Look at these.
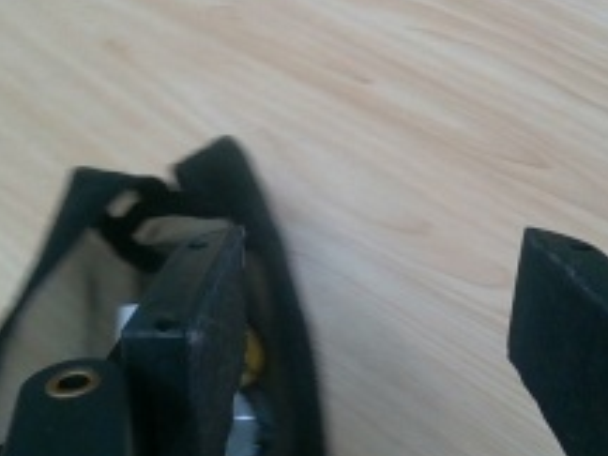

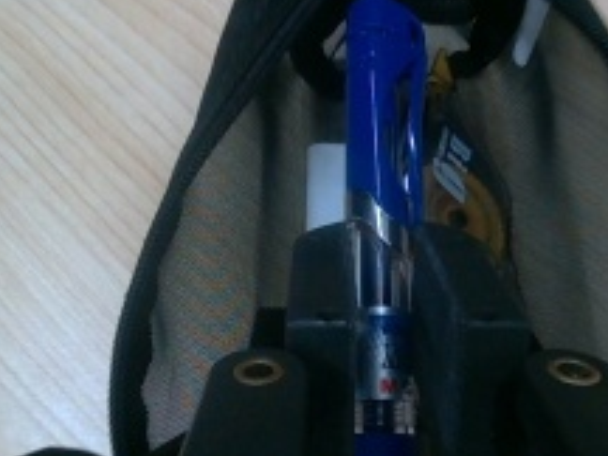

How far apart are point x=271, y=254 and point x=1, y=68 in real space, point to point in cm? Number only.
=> 11.8
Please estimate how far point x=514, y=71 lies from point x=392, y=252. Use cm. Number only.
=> 11.0
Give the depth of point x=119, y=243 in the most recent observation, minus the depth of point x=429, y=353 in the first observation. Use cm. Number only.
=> -5.1
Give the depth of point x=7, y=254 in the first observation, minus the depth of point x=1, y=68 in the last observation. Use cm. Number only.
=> 6.5
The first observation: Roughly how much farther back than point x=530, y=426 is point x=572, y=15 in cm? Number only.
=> 11.9
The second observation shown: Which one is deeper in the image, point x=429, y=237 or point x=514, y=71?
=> point x=514, y=71
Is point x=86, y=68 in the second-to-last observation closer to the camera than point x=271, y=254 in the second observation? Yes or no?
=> No.
